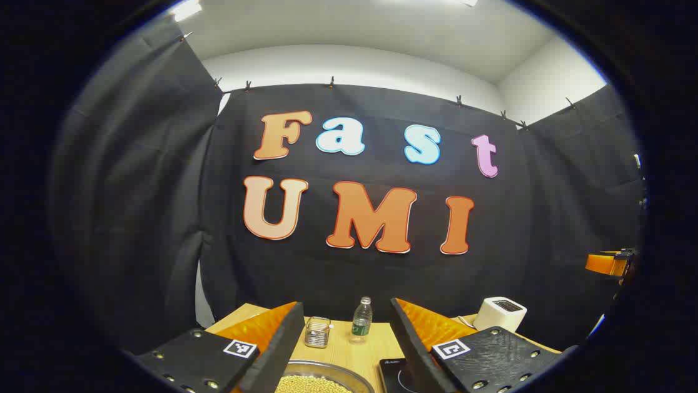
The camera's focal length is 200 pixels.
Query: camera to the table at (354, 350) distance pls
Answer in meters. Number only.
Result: 0.486
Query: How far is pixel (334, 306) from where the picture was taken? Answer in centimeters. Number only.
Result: 82.2
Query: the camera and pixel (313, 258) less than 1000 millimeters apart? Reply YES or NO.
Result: YES
